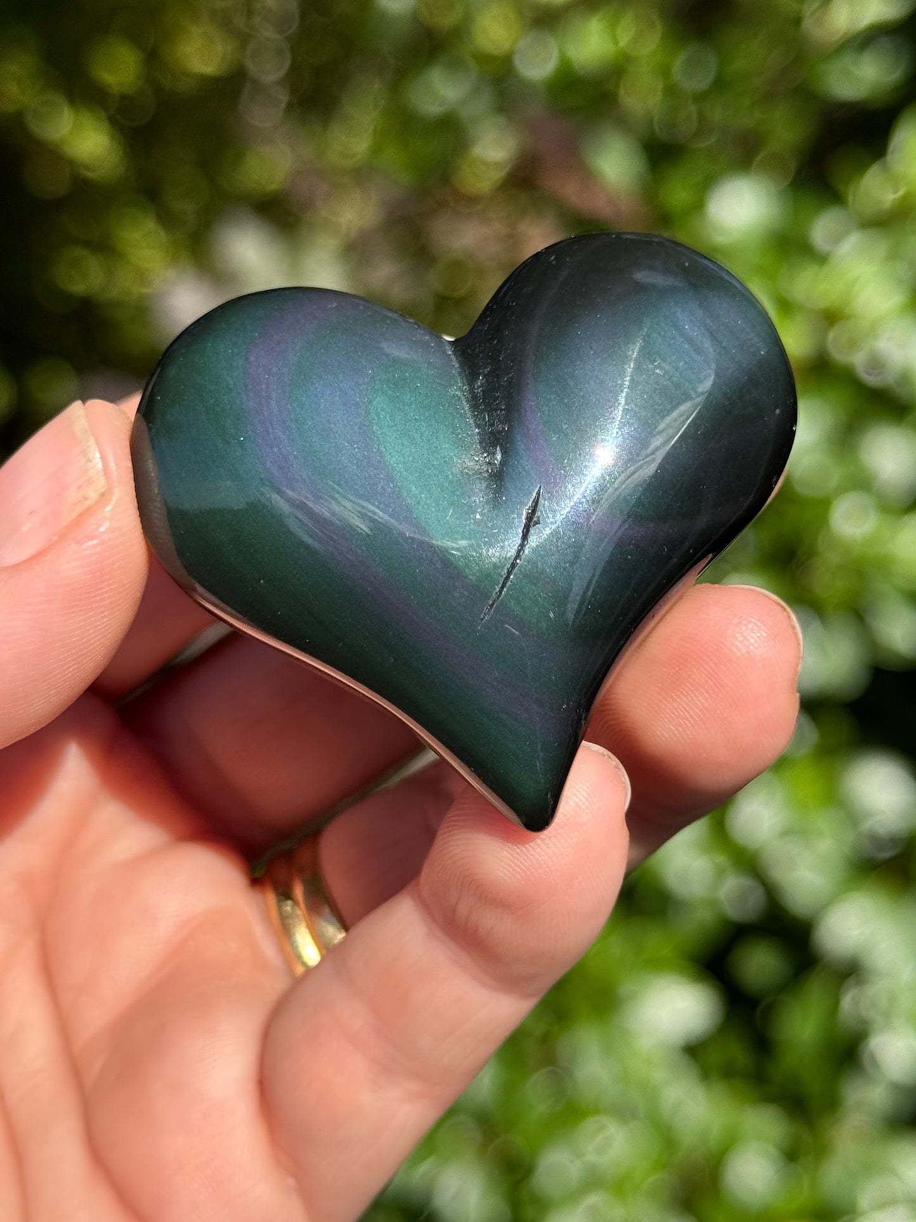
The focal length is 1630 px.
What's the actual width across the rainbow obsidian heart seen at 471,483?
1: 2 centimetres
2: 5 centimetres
2
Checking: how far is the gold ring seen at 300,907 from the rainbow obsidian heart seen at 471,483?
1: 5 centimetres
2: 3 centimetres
1
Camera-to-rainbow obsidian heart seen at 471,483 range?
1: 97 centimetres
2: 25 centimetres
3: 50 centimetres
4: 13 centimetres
4
